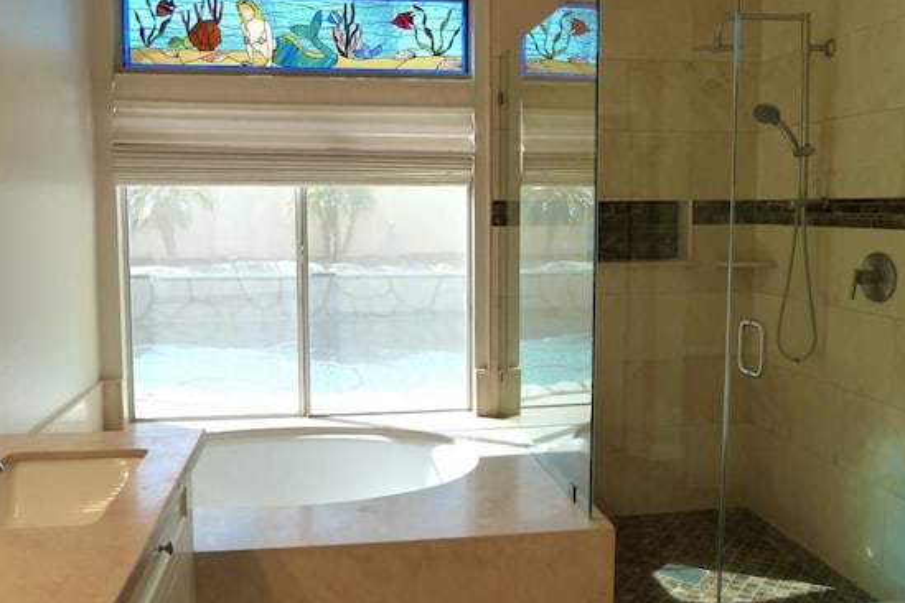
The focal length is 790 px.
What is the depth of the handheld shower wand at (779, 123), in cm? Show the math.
Opposite edges: (756, 104), (811, 155)
Actual size ≈ 28.5 cm
Size in pixels = √((811 − 756)² + (155 − 104)²) = 75 px
Distance from the camera = focal length × actual size ÷ size in pixels = 790 × 28.5 ÷ 75 = 300.2 cm
